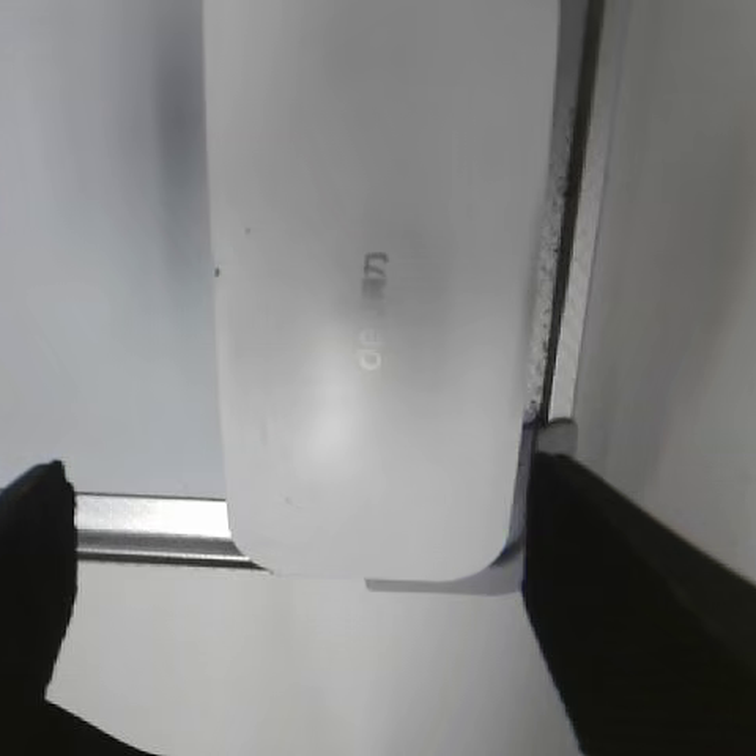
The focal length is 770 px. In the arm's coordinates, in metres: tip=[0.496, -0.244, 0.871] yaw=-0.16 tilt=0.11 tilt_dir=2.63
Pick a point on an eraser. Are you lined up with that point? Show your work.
Eraser: at (372, 282)
Going straight down, the gripper lands at: (316, 371)
Gap right in the picture ≈ 0.012 m
Gap up in the picture ≈ 0.020 m
Picture right, in the arm's axes = (cos(yaw), sin(yaw)) = (cos(-0.16), sin(-0.16)) = (0.987, -0.159)
Picture up, in the arm's axes = (-sin(yaw), cos(yaw)) = (0.159, 0.987)
Move = gap right × picture right + gap up × picture up = 0.012 × (0.987, -0.159) + 0.020 × (0.159, 0.987) = (0.015, 0.018) m
Goal = tip + move = (0.496, -0.244) + (0.015, 0.018) = (0.511, -0.226) m
Length of the move = √(0.015² + 0.018²) = 0.023 m
Lined up (within 0.02 m)? 0.023 ≥ 0.02, so no
